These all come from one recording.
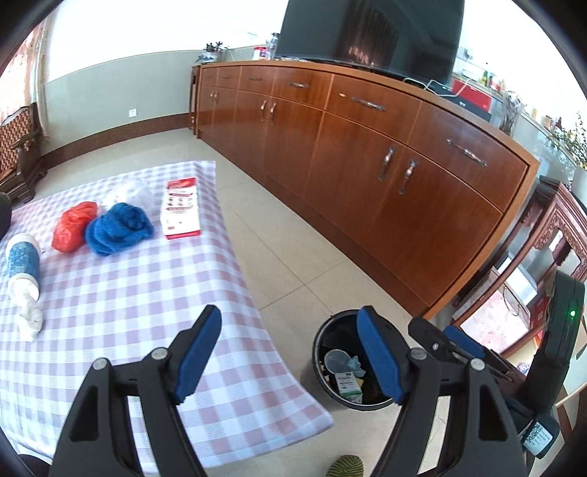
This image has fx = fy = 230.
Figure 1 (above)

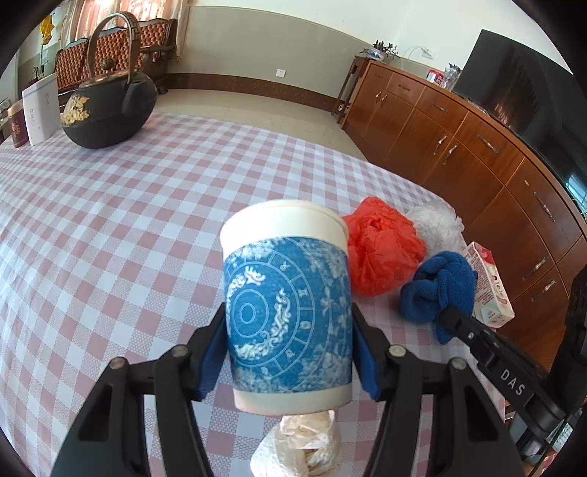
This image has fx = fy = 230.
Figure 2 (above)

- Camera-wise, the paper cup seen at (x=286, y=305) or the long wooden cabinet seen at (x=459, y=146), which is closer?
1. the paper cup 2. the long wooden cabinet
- 1
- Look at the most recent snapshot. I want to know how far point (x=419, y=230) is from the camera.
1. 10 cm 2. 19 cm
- 2
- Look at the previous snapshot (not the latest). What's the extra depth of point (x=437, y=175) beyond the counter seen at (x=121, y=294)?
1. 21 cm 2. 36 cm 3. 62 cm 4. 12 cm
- 2
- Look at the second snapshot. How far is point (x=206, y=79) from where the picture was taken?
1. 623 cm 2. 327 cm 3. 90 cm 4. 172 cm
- 4
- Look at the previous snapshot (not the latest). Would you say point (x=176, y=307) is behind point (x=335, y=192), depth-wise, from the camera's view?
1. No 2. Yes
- 1
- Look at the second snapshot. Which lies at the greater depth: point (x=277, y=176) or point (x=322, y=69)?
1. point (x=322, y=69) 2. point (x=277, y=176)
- 1
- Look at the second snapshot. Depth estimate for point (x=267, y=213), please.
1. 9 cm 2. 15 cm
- 1
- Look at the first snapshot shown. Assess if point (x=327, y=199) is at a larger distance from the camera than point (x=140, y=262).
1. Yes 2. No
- 1
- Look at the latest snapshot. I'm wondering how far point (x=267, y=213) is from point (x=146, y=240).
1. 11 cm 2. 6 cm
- 1
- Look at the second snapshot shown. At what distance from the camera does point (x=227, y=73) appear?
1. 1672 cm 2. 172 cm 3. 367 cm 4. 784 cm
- 2
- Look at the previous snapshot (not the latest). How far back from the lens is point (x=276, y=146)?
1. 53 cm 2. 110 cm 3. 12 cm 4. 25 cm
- 2
